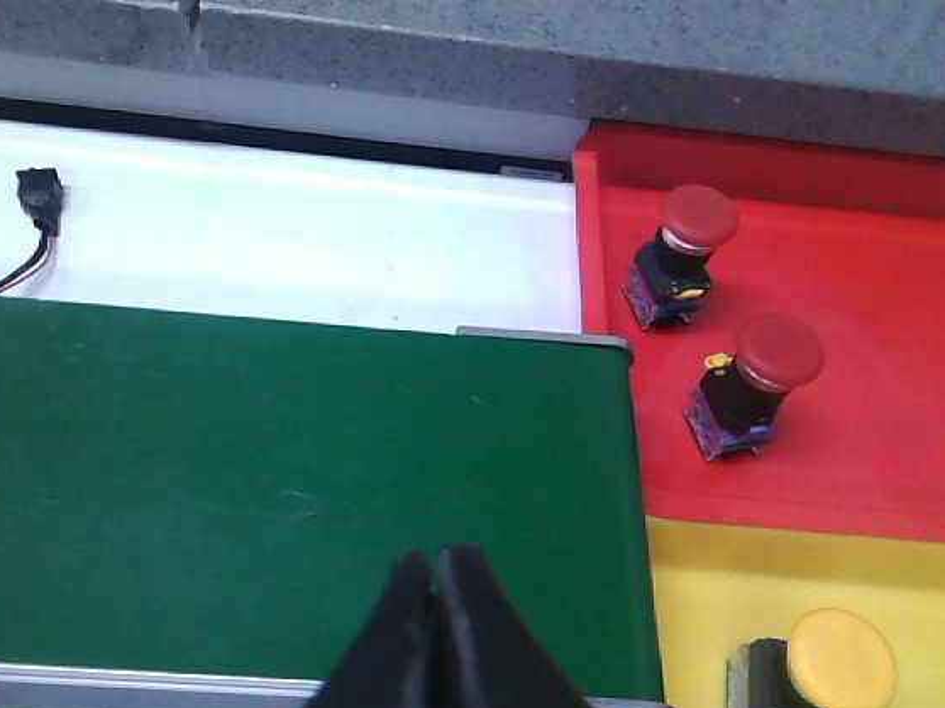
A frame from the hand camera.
Q1. Should a stitched panorama frame go on the right or left edge to reveal more space on the yellow button seen at [842, 669]'s side of the gripper?
(a) left
(b) right
A1. b

Q2. In the camera image, which side of the yellow button seen at [842, 669], left or right, is the one farther from the gripper?
(a) left
(b) right
A2. b

